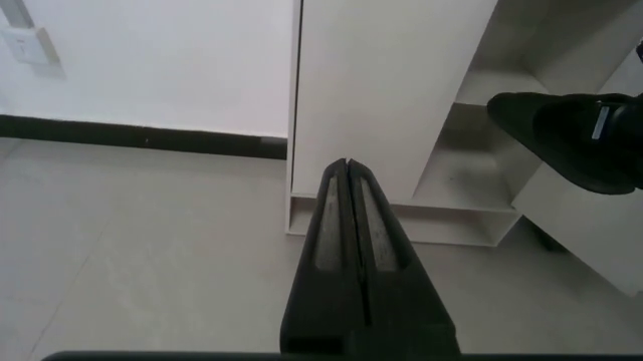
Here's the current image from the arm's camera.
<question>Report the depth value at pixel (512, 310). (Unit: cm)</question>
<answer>76.2 centimeters.</answer>
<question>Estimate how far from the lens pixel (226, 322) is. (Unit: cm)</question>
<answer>65.9 centimeters.</answer>
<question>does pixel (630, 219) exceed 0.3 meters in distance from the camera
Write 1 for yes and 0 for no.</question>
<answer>1</answer>
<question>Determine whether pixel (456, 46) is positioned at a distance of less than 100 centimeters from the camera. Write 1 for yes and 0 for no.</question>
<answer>1</answer>
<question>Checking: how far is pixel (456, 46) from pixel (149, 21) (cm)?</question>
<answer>65.8 centimeters.</answer>
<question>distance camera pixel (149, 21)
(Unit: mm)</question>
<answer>725 millimeters.</answer>
